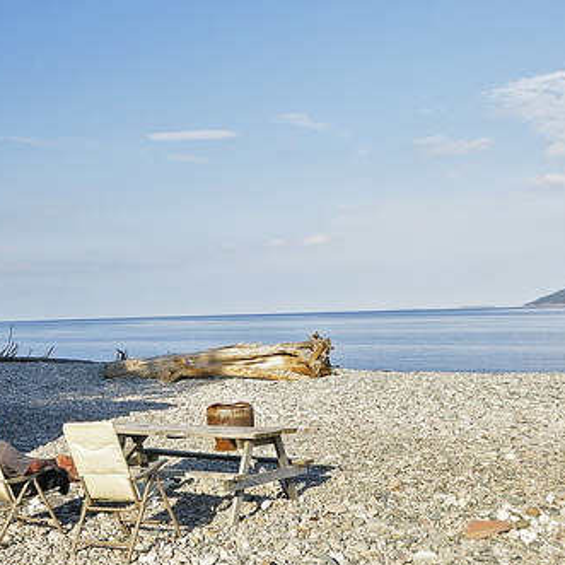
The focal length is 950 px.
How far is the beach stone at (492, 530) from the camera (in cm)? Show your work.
Opposite edges: (465, 530), (511, 529)
Physical size ≈ 34.1 cm
Size in pixels = √((511 - 465)² + (530 - 529)²) = 46 px
Distance from the camera = focal length · physical size / size in pixels = 950 · 34.1 / 46 = 704.2 cm
